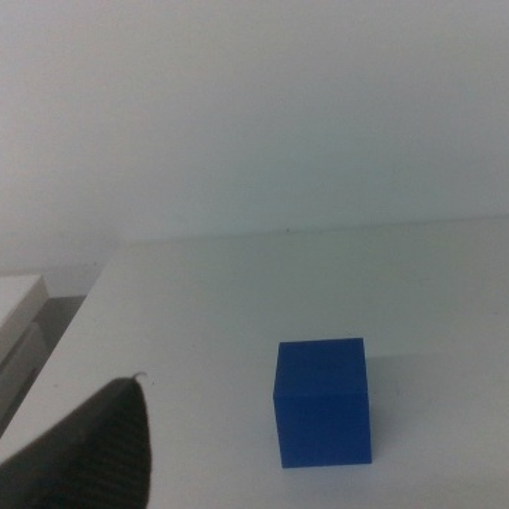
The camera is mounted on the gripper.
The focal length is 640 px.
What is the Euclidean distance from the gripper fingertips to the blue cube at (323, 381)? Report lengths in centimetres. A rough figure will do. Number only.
23

